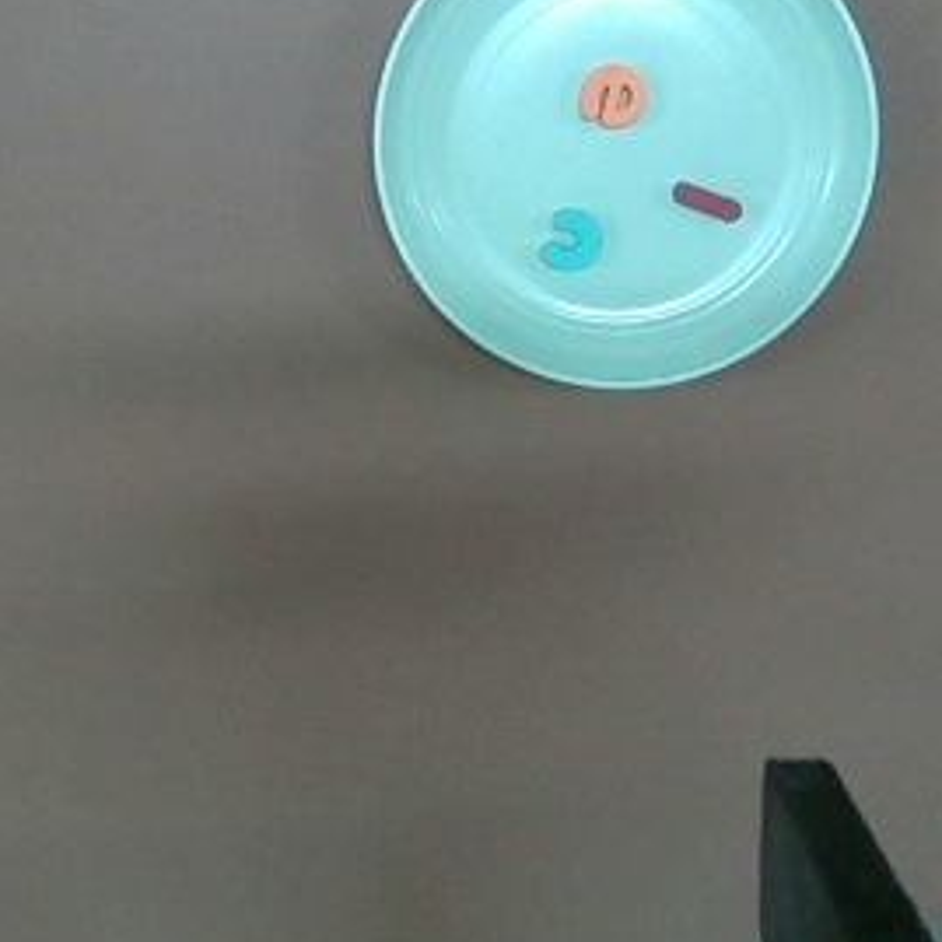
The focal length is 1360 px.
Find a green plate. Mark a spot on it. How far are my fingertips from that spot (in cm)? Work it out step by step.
Where the fingertips would meet: pixel (367, 787), depth: about 16.4 cm
Green plate: pixel (569, 239), depth: about 55.4 cm
Forward = object depth - fingertip depth = 55.4 - 16.4 = 39.0 cm
Right of the fingertips: about 5.8 cm
Down from the fingertips: about -7.6 cm
Total distance = sqrt(forward^2 + right^2 + down^2) = sqrt(39.0^2 + 5.8^2 + (-7.6)^2) = 40.2 cm
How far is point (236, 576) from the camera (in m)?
0.58
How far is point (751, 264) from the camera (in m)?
0.55
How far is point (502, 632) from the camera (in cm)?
59.1
